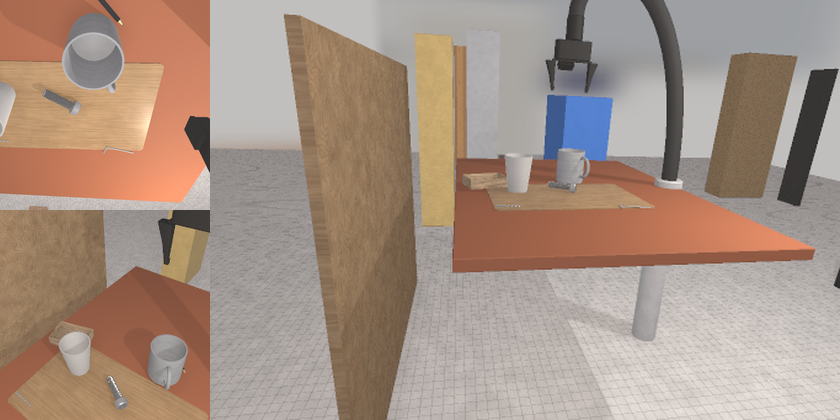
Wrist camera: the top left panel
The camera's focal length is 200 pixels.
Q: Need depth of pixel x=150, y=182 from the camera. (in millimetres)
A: 673 millimetres.
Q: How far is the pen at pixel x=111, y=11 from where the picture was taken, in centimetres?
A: 33.6 centimetres.
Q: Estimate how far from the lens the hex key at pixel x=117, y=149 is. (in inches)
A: 22.0 inches.
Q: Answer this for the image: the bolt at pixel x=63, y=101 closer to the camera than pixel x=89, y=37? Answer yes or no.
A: No.
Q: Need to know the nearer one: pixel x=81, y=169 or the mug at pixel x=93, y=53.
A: The mug at pixel x=93, y=53.
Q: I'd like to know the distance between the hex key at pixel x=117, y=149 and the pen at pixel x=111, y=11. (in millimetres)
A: 361 millimetres.
